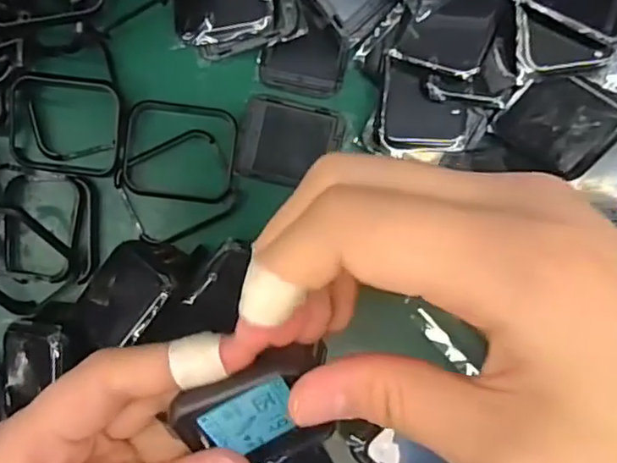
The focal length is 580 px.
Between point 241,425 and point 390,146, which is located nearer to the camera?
point 241,425

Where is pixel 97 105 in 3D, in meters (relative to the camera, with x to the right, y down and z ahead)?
(-0.089, -0.053, 0.232)

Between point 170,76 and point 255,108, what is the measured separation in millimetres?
36

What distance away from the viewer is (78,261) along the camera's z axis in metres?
0.217

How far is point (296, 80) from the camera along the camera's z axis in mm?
237

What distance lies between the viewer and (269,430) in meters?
0.169

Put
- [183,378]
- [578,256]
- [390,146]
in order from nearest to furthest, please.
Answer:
[578,256]
[183,378]
[390,146]

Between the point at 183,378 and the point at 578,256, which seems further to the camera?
the point at 183,378

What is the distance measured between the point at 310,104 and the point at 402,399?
0.133 metres

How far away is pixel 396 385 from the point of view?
0.144m

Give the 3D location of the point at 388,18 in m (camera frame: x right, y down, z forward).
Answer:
(0.027, -0.080, 0.233)

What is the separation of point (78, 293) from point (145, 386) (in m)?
0.080

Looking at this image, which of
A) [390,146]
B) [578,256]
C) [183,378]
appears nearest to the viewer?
[578,256]

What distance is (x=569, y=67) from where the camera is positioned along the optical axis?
0.226 m

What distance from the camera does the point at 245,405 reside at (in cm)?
15.9

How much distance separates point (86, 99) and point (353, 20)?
11.0 cm

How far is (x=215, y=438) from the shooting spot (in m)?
0.161

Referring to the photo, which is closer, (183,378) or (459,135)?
(183,378)

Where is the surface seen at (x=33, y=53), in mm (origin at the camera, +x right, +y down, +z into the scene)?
(-112, -72, 221)

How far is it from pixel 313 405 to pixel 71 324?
11.4 cm

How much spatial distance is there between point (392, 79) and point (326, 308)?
10.5 centimetres

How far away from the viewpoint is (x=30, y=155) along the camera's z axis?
0.735 feet

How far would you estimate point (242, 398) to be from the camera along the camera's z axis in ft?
0.514
